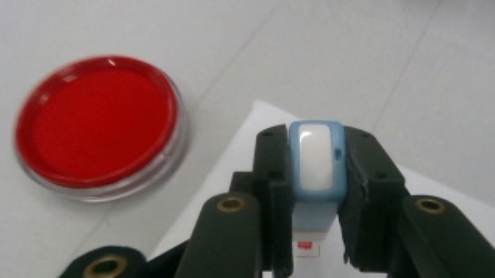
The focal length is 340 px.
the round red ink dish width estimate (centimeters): 7
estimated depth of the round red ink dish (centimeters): 16
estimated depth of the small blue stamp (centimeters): 10
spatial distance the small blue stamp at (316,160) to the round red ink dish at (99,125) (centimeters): 12
